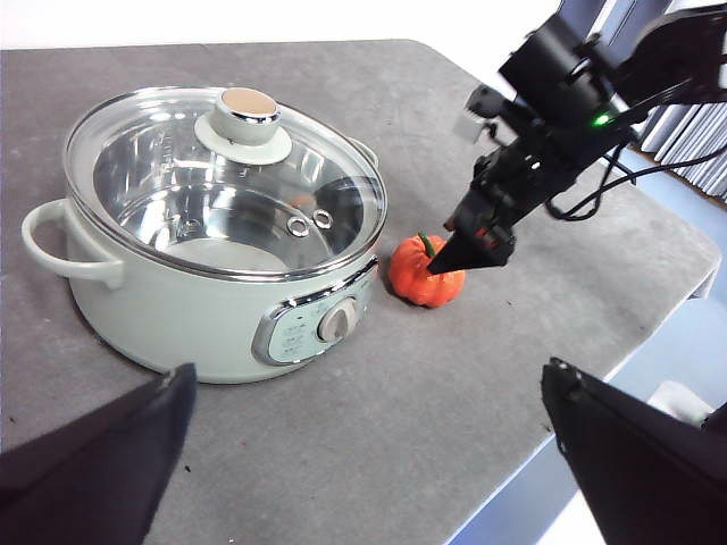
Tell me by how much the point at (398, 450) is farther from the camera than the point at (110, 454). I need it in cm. approximately 33.0 cm
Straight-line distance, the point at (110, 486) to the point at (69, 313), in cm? approximately 39.4 cm
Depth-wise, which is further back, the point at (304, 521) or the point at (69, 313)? the point at (69, 313)
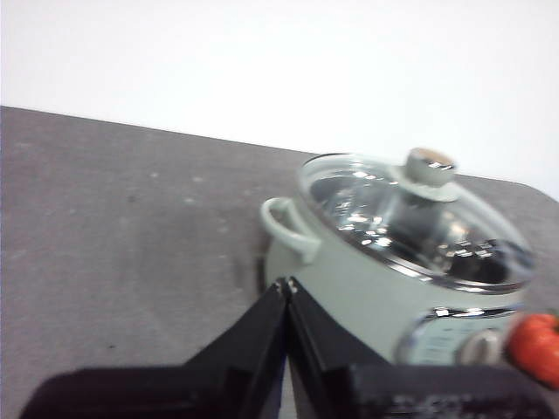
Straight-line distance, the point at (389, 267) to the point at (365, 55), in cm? approximately 63.1 cm
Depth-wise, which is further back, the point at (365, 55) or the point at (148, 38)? the point at (365, 55)
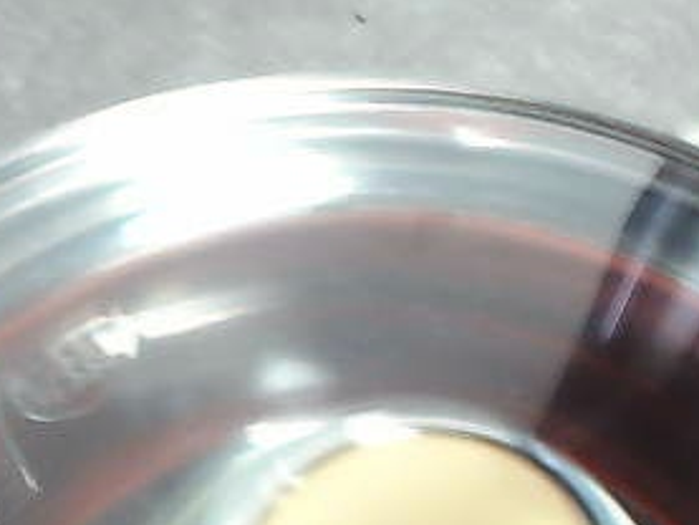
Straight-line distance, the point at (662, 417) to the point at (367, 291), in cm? approximately 6.1 cm
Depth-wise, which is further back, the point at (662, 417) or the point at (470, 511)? the point at (662, 417)
